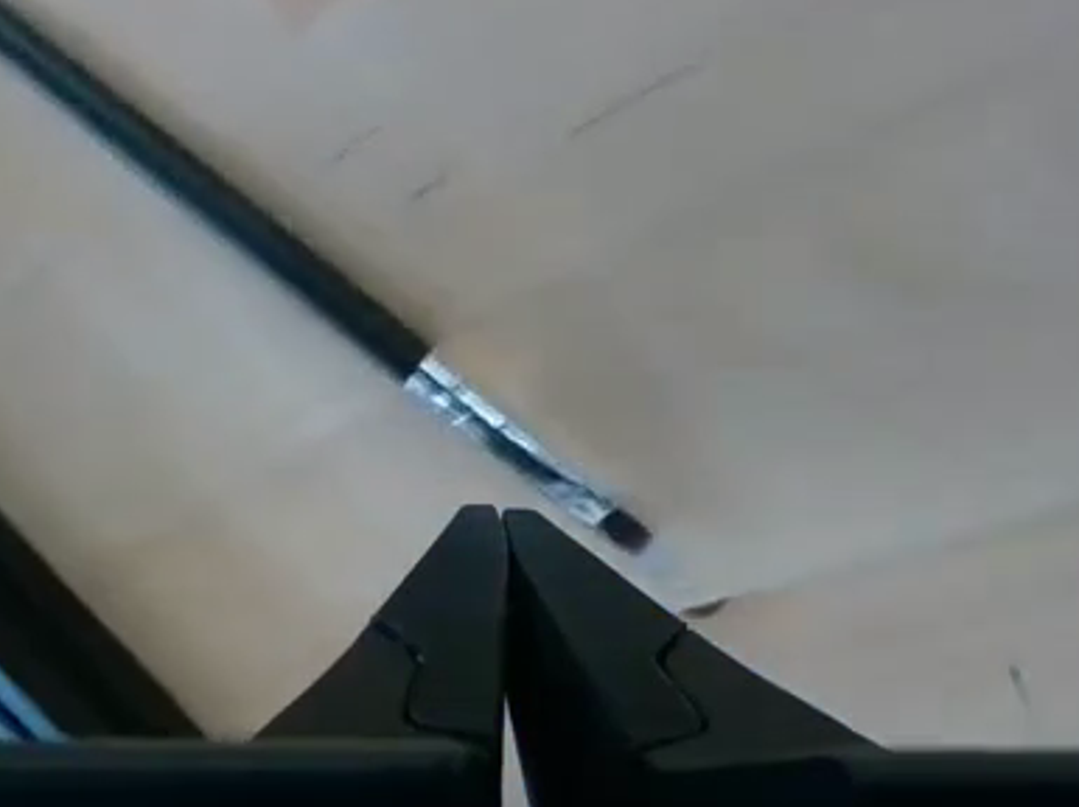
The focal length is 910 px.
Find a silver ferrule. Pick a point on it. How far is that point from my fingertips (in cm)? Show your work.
Where the fingertips would meet: pixel (493, 550), depth: about 11.0 cm
Silver ferrule: pixel (469, 413), depth: about 11.8 cm
Forward = object depth - fingertip depth = 11.8 - 11.0 = 0.8 cm
Right of the fingertips: about -0.2 cm
Down from the fingertips: about -1.6 cm
Total distance = sqrt(forward^2 + right^2 + down^2) = sqrt(0.8^2 + (-0.2)^2 + (-1.6)^2) = 1.8 cm
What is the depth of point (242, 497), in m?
0.142
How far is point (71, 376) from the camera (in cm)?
14.1
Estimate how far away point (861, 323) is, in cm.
9.5
